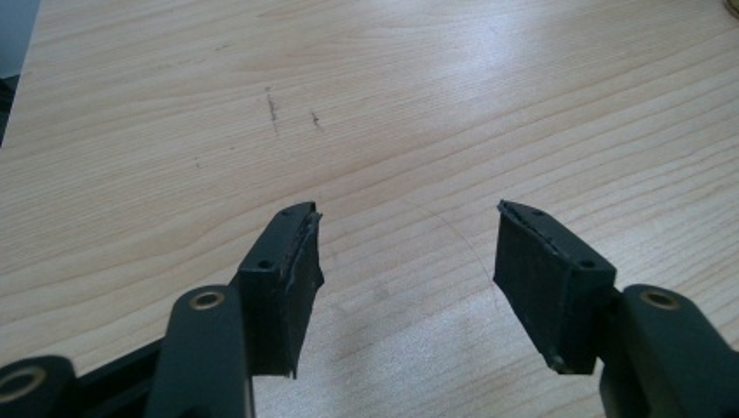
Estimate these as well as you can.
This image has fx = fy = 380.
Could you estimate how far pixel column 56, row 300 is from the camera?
About 15.5cm from the camera.

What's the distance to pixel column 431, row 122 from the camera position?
19.1cm or so.

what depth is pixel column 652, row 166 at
I'd say 16.4cm.

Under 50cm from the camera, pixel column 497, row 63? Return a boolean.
true

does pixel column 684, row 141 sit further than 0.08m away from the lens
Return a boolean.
true

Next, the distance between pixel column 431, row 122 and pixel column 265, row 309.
Roughly 14.3cm in a straight line.

